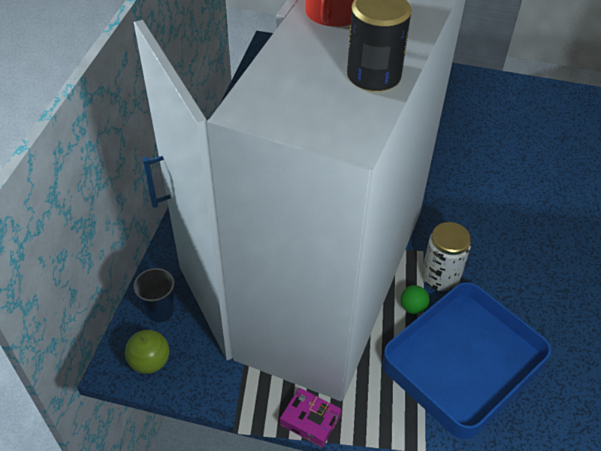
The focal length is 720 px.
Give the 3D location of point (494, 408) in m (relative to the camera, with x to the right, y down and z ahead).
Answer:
(0.341, 0.321, 1.270)

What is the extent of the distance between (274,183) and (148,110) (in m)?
0.780

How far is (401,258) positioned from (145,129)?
2.112 ft

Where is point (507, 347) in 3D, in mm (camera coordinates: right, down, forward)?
(400, 236, 1398)

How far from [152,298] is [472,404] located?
649 mm

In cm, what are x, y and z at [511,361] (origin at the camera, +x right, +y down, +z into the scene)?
(40.1, 25.9, 137.8)

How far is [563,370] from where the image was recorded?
1.370 m

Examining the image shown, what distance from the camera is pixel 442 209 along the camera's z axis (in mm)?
1630

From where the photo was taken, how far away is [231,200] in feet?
3.331

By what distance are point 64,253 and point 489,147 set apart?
3.338ft

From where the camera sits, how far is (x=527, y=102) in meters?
1.873

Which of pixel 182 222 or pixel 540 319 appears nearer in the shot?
pixel 182 222

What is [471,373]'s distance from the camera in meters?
1.360

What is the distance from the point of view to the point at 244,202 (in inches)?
39.64

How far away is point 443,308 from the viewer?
1454 mm

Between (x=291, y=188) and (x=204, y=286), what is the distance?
42.1 centimetres

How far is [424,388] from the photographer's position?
4.391 ft

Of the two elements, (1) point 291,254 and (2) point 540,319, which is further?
(2) point 540,319

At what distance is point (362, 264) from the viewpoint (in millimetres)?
1023

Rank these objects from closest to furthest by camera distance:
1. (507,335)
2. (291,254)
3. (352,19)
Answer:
(352,19) → (291,254) → (507,335)

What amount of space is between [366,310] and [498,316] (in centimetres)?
34.6

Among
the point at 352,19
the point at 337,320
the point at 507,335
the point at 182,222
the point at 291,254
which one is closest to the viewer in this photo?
the point at 352,19

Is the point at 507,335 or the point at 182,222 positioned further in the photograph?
the point at 507,335
